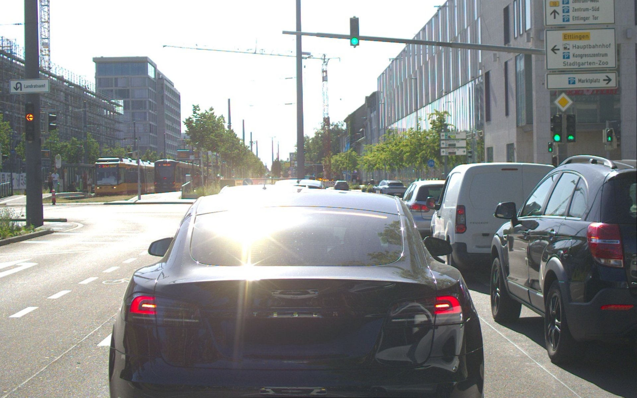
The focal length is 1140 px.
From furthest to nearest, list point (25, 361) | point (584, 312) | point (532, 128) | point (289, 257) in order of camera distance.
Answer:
point (532, 128), point (25, 361), point (584, 312), point (289, 257)

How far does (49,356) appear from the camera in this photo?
32.0 ft

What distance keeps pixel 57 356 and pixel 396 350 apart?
5.28 m

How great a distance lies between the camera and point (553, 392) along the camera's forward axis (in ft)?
26.6

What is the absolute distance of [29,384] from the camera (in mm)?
8392

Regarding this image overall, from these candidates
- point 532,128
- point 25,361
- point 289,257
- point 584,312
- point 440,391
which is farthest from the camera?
point 532,128

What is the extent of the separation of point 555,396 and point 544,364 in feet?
4.51

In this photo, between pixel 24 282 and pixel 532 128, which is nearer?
pixel 24 282

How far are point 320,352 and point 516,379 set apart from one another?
367cm

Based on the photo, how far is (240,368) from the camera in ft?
17.1

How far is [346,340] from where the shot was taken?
540 centimetres

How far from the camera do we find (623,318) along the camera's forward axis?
8.39m

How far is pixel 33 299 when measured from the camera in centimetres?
1414

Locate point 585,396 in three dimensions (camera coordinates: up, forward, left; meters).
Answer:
(-1.42, 8.02, -1.90)

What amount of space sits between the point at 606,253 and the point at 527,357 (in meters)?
1.63

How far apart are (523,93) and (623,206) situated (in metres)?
66.9

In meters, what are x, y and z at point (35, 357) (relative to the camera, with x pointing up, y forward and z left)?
(-1.38, 9.69, 2.40)

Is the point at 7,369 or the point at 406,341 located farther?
the point at 7,369

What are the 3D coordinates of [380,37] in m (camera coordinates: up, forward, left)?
(4.54, 33.01, -1.86)

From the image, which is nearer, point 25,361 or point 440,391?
point 440,391

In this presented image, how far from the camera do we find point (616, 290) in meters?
8.42

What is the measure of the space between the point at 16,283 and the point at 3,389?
8.32m

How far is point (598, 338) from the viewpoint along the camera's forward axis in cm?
864
